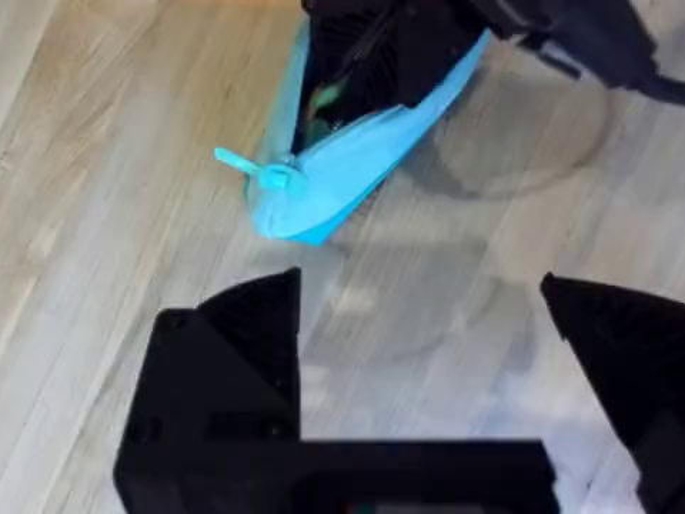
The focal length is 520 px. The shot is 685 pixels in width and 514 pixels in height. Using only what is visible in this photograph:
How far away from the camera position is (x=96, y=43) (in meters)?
0.432

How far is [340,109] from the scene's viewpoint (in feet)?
1.094

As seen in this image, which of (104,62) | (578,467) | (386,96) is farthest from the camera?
(104,62)

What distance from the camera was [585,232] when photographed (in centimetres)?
40.0

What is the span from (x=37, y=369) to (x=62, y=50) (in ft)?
0.897

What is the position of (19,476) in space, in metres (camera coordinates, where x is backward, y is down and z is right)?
(-0.417, 0.185, -0.272)

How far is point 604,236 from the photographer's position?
399 mm

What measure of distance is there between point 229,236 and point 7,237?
197 millimetres

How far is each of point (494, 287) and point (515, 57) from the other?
0.176 meters

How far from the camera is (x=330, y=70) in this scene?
0.315 meters

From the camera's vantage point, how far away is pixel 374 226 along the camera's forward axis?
40.9 cm

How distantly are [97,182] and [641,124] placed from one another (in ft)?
1.404

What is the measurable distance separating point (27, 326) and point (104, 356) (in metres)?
0.075

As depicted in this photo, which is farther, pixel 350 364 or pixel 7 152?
pixel 7 152

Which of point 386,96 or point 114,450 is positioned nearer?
point 386,96

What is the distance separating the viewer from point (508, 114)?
1.337 feet

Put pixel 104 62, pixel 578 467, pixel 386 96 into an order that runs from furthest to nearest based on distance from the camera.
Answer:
pixel 104 62
pixel 578 467
pixel 386 96

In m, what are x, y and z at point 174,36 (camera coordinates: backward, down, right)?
(-0.428, -0.185, -0.140)

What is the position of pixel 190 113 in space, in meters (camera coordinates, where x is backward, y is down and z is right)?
(-0.424, -0.119, -0.126)

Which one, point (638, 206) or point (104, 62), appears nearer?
point (638, 206)

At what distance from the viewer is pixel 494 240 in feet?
1.323

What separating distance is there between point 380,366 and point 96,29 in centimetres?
36.9

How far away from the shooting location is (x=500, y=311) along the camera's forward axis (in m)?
0.400
